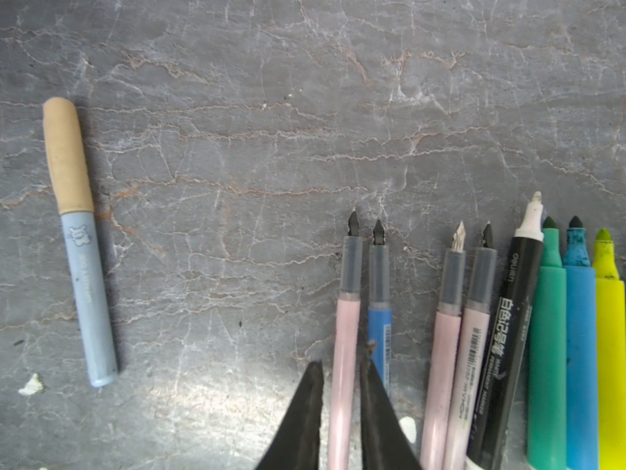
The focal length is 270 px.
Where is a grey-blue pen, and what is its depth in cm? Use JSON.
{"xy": [67, 167], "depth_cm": 13.3}
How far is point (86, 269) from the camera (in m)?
0.127
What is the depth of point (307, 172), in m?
0.149
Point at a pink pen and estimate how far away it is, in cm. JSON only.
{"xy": [349, 297], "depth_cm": 13.4}
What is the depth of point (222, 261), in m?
0.141
